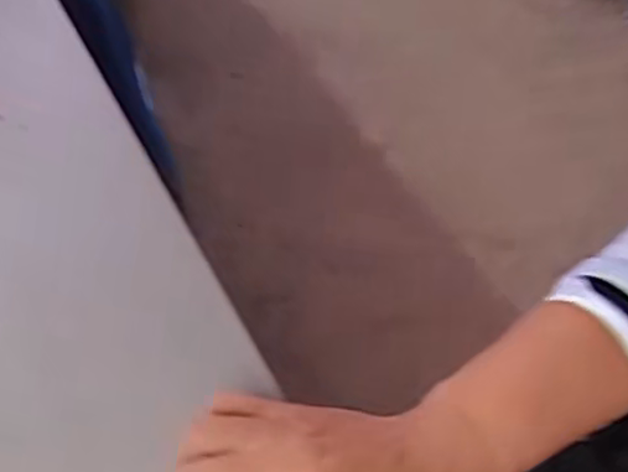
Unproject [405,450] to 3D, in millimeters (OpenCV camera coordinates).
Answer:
(37, 87, 306)

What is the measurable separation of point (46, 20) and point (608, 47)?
133.9 centimetres

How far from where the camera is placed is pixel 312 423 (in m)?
0.313

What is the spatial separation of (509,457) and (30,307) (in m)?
0.295

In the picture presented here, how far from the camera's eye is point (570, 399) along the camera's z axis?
1.069 feet

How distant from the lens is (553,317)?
35.2 centimetres

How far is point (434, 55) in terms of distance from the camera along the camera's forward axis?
1.763 m

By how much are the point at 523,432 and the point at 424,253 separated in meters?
1.054

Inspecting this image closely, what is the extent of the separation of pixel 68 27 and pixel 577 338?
437 millimetres

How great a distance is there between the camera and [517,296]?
1.270 meters

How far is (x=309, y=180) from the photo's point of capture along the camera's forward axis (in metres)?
1.737

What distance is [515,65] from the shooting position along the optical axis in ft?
5.590

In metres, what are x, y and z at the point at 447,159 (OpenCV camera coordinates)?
(0.254, -0.140, 1.540)

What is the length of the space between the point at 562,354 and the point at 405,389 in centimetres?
82.5

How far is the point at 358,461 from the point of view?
295 mm

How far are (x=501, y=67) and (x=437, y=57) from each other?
13.5 centimetres

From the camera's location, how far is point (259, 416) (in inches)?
12.60

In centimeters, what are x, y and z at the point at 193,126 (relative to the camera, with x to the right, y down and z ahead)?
(-25.0, -21.7, 160.8)
